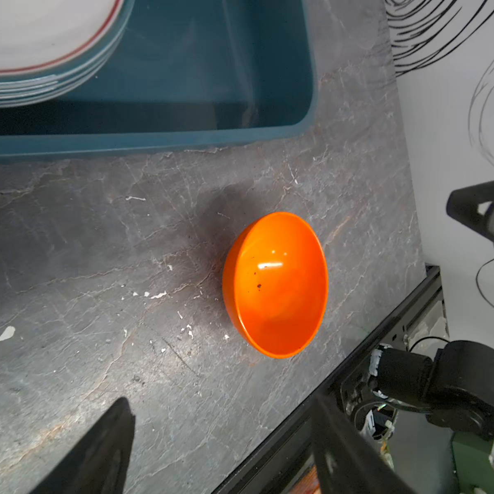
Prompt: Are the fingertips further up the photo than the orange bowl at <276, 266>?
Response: no

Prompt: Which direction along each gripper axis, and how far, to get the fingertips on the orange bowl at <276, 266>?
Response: right 5.6cm / down 4.8cm / forward 17.6cm

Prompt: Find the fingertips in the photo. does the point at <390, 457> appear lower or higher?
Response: lower

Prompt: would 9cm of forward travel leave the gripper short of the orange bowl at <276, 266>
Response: yes

